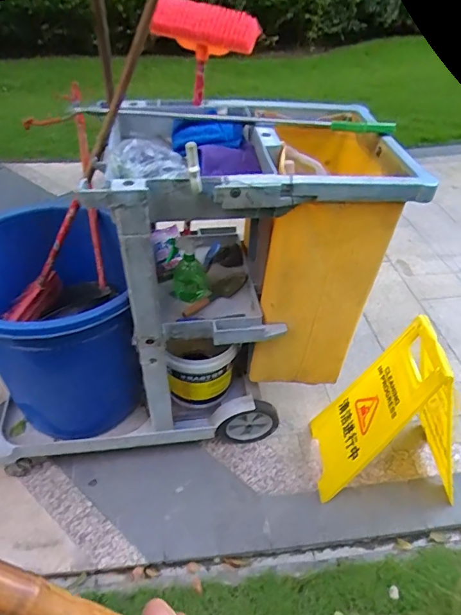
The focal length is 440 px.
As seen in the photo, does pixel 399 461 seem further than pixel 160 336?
Yes

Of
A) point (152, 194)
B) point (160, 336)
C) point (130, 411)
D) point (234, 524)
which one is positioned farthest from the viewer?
point (130, 411)

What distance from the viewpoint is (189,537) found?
1.27 m

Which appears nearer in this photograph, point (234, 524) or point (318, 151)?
point (234, 524)

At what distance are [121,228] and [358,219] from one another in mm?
548

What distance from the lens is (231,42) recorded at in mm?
1345

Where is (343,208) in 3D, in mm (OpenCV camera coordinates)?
(264, -231, 1035)

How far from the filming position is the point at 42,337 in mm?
959

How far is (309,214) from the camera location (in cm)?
103.5

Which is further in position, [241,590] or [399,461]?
[399,461]

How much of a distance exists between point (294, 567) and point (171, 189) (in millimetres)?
1062

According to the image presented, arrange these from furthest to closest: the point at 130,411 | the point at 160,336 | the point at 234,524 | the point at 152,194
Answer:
the point at 130,411
the point at 234,524
the point at 160,336
the point at 152,194

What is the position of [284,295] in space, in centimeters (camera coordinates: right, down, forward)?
(14.0, -3.1, 115.8)

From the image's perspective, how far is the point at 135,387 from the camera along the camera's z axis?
1474mm

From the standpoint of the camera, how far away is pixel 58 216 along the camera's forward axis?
56.15 inches

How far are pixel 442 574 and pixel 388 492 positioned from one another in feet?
0.85

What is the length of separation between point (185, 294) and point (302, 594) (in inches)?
33.58

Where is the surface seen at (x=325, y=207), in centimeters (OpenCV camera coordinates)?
(22.0, -23.2, 102.7)

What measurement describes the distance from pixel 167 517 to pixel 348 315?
2.571 ft

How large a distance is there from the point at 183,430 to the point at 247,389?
0.26m

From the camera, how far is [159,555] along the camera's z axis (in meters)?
1.24

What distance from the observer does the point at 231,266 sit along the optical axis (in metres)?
1.47

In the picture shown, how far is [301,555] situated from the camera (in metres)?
1.27
